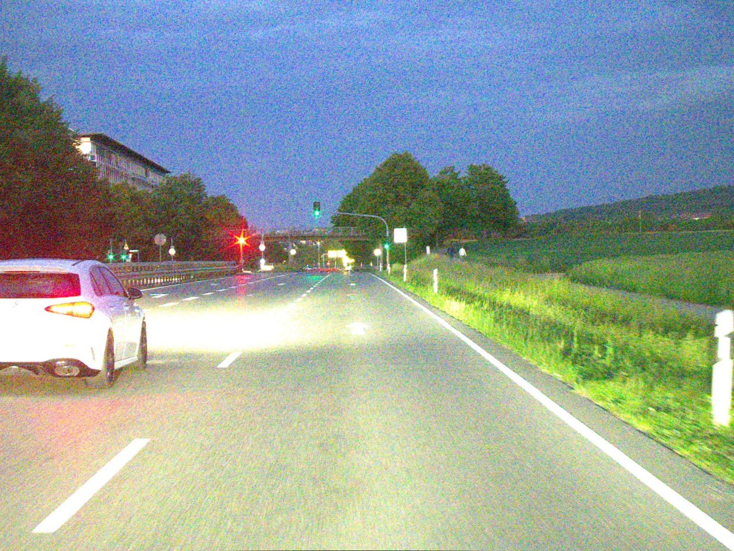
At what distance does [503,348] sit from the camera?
24.1 metres

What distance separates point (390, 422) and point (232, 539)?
18.4 feet

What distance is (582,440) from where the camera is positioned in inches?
495

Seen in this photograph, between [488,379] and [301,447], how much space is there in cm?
639

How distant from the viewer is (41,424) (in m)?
13.4

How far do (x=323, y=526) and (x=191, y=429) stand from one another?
14.9 ft

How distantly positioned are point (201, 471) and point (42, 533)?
243 centimetres

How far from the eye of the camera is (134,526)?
8612 mm

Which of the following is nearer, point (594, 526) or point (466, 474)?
point (594, 526)

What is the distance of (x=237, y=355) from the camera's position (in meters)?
22.2

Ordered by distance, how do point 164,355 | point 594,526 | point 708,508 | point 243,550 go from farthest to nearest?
point 164,355, point 708,508, point 594,526, point 243,550

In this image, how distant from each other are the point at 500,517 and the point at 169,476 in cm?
265

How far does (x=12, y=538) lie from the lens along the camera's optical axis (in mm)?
8159

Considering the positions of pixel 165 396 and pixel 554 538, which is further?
pixel 165 396

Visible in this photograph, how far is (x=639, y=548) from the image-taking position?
8.09 meters

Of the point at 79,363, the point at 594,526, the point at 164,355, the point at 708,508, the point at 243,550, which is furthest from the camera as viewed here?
the point at 164,355

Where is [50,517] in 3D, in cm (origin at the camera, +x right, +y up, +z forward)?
(-179, -136, 886)

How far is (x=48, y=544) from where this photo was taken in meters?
8.06

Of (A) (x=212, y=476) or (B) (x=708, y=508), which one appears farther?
(A) (x=212, y=476)

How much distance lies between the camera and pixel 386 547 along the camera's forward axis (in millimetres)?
8067

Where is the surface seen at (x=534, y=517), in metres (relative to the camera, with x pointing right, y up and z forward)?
(0.96, -1.37, 9.02)

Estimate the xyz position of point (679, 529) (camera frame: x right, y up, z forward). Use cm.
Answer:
(172, -139, 867)

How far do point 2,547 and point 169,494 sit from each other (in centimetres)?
183
